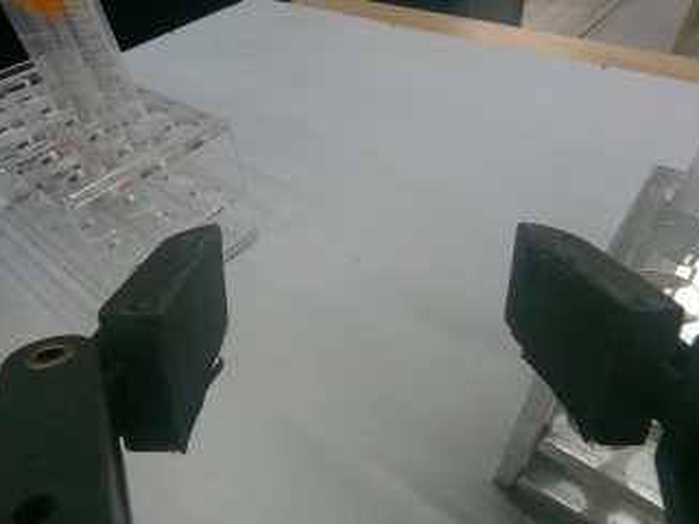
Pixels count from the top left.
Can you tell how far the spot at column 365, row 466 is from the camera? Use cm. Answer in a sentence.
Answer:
From the viewpoint of this photo, the spot at column 365, row 466 is 17.2 cm away.
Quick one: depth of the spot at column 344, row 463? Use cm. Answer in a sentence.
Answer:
From where the picture was taken, the spot at column 344, row 463 is about 17.3 cm away.
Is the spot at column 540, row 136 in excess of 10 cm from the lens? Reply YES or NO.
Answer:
YES
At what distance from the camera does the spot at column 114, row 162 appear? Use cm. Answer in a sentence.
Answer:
The spot at column 114, row 162 appears at a camera distance of 19.5 cm.
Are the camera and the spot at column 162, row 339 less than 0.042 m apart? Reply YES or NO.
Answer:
NO
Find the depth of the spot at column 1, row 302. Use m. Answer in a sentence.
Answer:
From the viewpoint of this photo, the spot at column 1, row 302 is 0.238 m away.
